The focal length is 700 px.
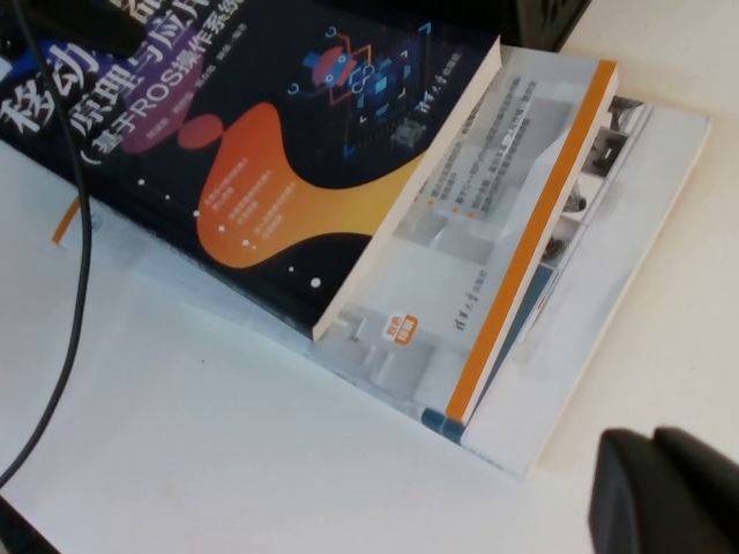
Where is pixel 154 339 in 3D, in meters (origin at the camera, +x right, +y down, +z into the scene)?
(-0.125, 0.028, 0.414)

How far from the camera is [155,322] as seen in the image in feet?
1.37

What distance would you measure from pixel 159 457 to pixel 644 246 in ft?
0.90

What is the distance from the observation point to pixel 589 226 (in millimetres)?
333

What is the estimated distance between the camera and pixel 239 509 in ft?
1.19

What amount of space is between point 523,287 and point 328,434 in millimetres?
125

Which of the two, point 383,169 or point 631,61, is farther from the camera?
point 631,61

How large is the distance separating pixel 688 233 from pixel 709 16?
0.13m

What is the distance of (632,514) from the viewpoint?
94 mm

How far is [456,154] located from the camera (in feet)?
1.14

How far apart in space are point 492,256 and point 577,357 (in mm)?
59

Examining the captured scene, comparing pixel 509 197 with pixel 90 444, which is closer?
pixel 509 197

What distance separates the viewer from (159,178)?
37.4 centimetres

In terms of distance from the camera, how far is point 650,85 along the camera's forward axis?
1.244ft

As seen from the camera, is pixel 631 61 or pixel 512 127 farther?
pixel 631 61

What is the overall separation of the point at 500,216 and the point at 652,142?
0.08 metres

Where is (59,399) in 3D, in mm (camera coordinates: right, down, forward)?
(-182, 64, 418)

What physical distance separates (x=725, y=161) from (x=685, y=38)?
0.08m

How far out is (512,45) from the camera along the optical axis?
14.45 inches

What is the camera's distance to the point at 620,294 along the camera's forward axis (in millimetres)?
319

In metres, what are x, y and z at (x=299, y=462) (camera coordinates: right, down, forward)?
(-0.035, 0.088, 0.362)
